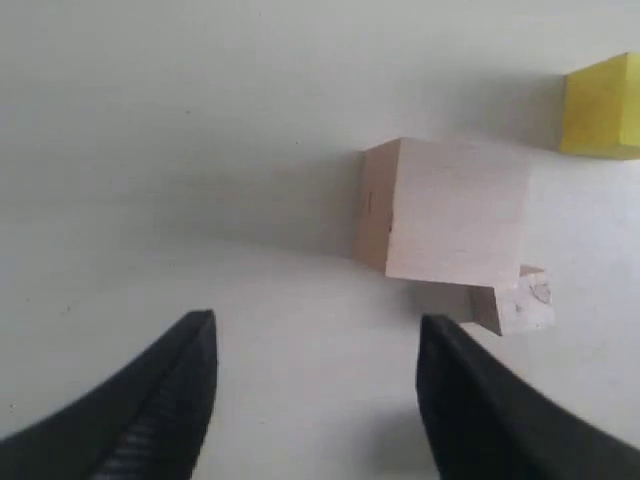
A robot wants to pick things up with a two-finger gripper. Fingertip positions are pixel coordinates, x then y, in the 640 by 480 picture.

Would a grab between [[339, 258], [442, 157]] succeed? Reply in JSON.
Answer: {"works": false, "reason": "finger_hits_object"}

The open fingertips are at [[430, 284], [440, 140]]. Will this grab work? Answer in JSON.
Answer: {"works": true}

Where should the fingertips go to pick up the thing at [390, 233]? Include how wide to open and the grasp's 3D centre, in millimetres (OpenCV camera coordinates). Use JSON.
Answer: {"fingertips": [[428, 284], [445, 140]], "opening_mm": 90, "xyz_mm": [74, -3, 307]}

